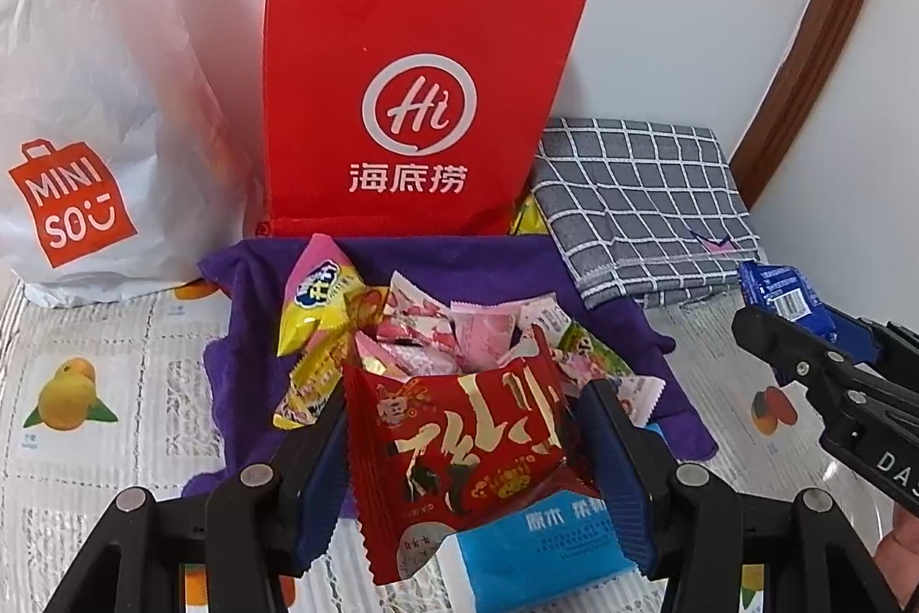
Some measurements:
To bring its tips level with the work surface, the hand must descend 0.175m.
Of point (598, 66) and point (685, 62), point (598, 66) is lower.
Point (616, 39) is 0.210m above the work surface.
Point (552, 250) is 0.030m above the work surface.
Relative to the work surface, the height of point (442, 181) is 0.085m.
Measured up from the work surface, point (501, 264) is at 0.016m.
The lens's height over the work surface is 0.288m.
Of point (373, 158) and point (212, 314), point (373, 158) is higher.
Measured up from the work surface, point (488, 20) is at 0.224m.
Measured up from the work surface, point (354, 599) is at 0.000m.
